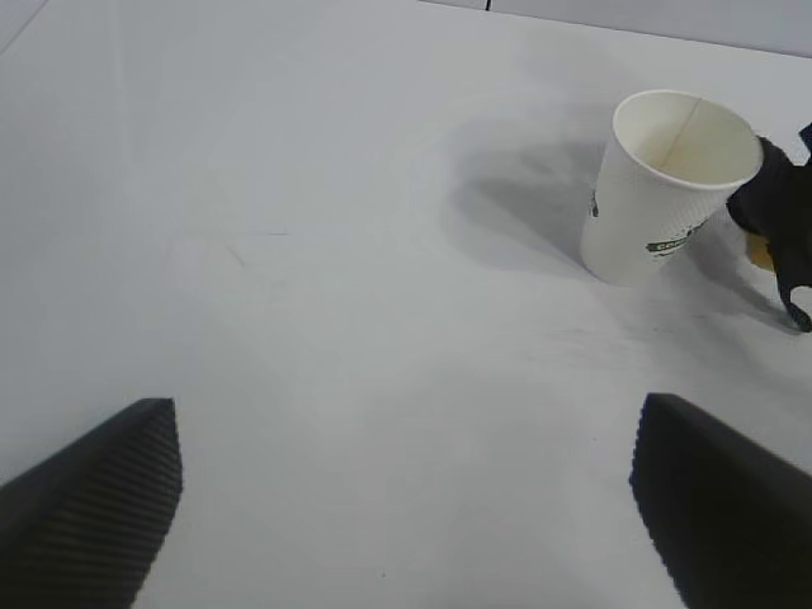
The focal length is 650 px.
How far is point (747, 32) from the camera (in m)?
0.714
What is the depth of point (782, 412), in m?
0.425
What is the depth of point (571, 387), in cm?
42.1
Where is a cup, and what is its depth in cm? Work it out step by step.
Position in the image: (680, 152)
Edges: (611, 139), (698, 226)
Size in the image = sqrt((698 - 611)^2 + (226 - 139)^2) = 123 px
Actual size: about 7.8 cm
Distance = focal length * actual size / size in the image = 650 * 7.8 / 123 = 41.2 cm
